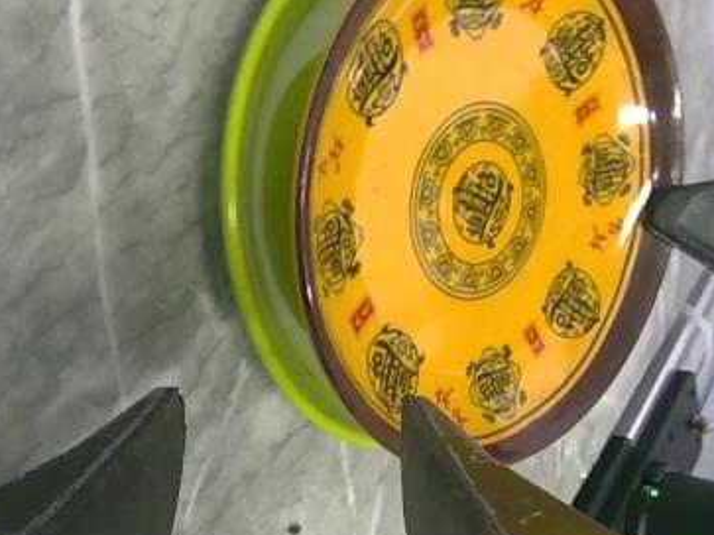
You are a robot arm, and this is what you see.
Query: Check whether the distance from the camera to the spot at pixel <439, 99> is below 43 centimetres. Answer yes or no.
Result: yes
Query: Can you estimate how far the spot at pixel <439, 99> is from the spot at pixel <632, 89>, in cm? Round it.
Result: ~8 centimetres
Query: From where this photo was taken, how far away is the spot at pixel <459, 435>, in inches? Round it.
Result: ~5 inches
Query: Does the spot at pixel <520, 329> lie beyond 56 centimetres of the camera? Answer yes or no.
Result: no
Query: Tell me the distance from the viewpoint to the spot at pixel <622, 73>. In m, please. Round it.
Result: ~0.24 metres
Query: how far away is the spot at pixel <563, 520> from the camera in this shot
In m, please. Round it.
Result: ~0.09 metres
